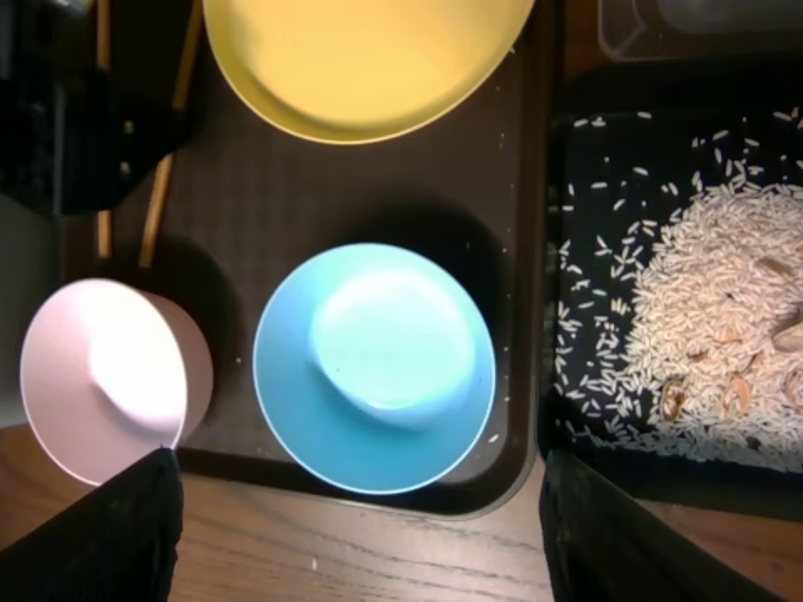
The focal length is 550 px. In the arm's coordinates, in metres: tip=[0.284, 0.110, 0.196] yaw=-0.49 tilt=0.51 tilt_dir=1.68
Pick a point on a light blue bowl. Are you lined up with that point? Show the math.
Light blue bowl: pixel (372, 365)
Spot straight below the gripper: (471, 362)
Gap right in the image ≈ -0.054 m
Gap up in the image ≈ -0.004 m
Image right, in the arm's axes = (cos(yaw), sin(yaw)) = (cos(-0.49), sin(-0.49)) = (0.882, -0.471)
Image up, in the arm's axes = (-sin(yaw), cos(yaw)) = (0.471, 0.882)
Move = gap right × image right + gap up × image up = -0.054 × (0.882, -0.471) + (-0.004) × (0.471, 0.882) = (-0.050, 0.022) m
New position = tip + move = (0.284, 0.110) + (-0.050, 0.022) = (0.234, 0.132) m
Length of the move = √((-0.050)² + 0.022²) = 0.055 m
Lined up (within 0.02 m)? 0.055 ≥ 0.02, so no
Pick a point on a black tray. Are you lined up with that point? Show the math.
Black tray: pixel (280, 198)
Spot straight below the gripper: (471, 362)
Gap right in the image ≈ -0.112 m
Gap up in the image ≈ 0.092 m
Image right, in the arm's axes = (cos(yaw), sin(yaw)) = (cos(-0.49), sin(-0.49)) = (0.882, -0.471)
Image up, in the arm's axes = (-sin(yaw), cos(yaw)) = (0.471, 0.882)
Move = gap right × image right + gap up × image up = -0.112 × (0.882, -0.471) + 0.092 × (0.471, 0.882) = (-0.055, 0.134) m
New position = tip + move = (0.284, 0.110) + (-0.055, 0.134) = (0.229, 0.244) m
Length of the move = √((-0.055)² + 0.134²) = 0.145 m
Lined up (within 0.02 m)? 0.145 ≥ 0.02, so no
